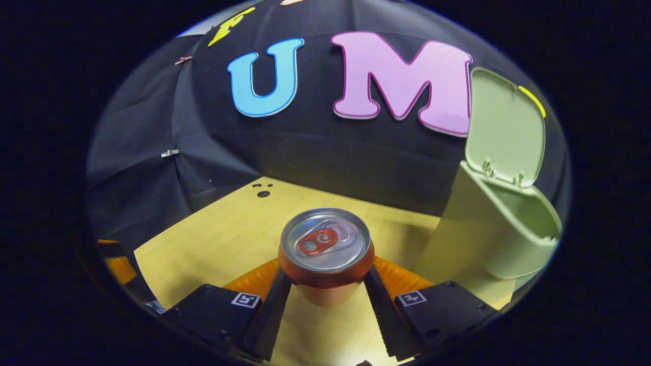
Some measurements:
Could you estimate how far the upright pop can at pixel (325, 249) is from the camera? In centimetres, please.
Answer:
9.0 centimetres
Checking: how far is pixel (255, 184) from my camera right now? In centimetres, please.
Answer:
69.0 centimetres
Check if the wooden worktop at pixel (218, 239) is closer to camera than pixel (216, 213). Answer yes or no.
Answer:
Yes
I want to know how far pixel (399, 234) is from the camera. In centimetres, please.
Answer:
42.3 centimetres
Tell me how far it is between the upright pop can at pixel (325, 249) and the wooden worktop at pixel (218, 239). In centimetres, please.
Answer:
43.4 centimetres
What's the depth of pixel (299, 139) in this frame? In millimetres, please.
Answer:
481 millimetres
